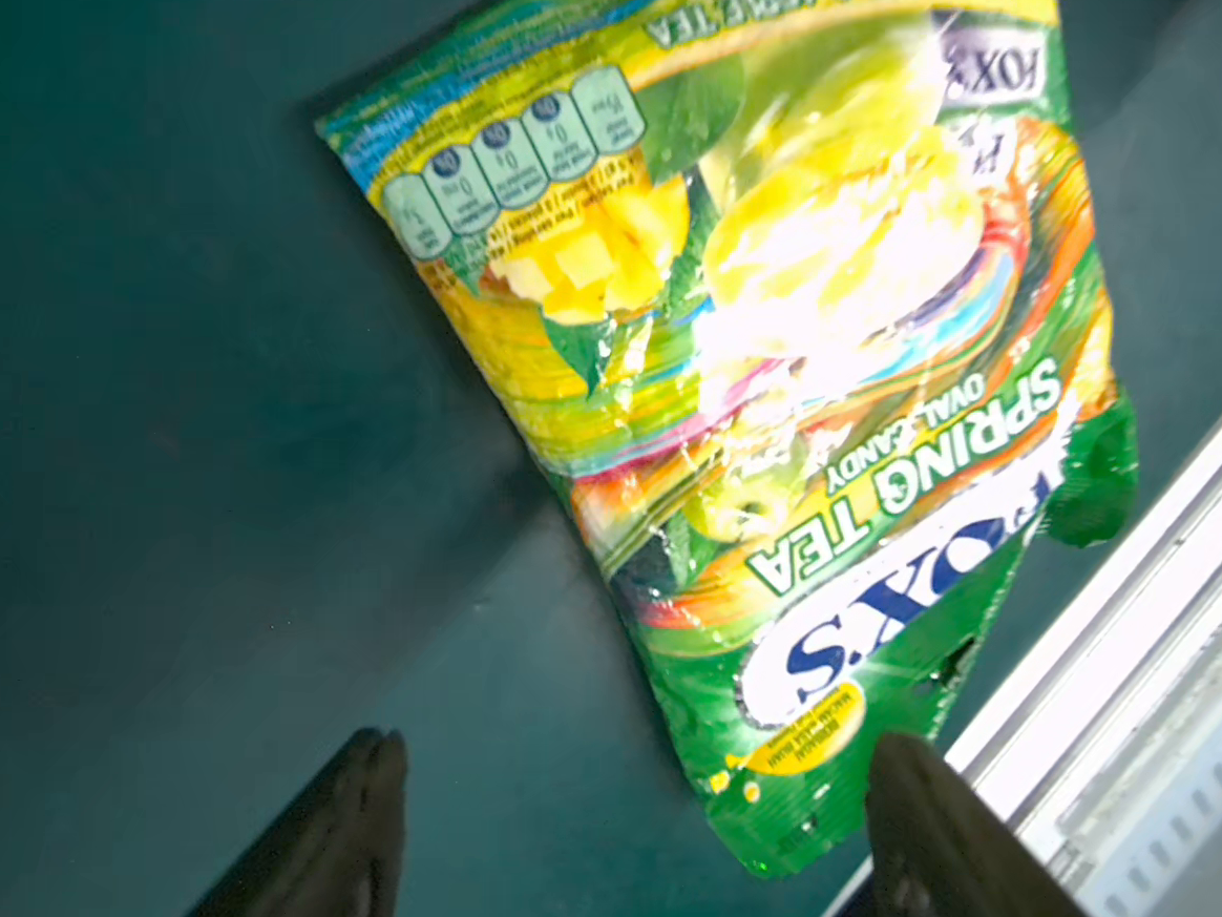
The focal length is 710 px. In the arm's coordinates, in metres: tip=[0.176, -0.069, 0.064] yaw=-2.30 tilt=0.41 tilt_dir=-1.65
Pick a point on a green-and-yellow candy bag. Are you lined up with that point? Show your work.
Green-and-yellow candy bag: at (723, 179)
Going straight down, the gripper lands at: (552, 574)
Gap right in the picture ~ 0.025 m
Gap up in the picture ~ 0.074 m
Picture right, in the arm's axes = (cos(yaw), sin(yaw)) = (cos(-2.30), sin(-2.30)) = (-0.666, -0.746)
Picture up, in the arm's axes = (-sin(yaw), cos(yaw)) = (0.746, -0.666)
Move = gap right * picture right + gap up * picture up = 0.025 * (-0.666, -0.746) + 0.074 * (0.746, -0.666) = (0.039, -0.068) m
New position = tip + move = (0.176, -0.069) + (0.039, -0.068) = (0.215, -0.137) m
Distance to move = sqrt(0.039**2 + (-0.068)**2) = 0.078 m
Lined up (within 0.02 m)? 0.078 >= 0.02, so no
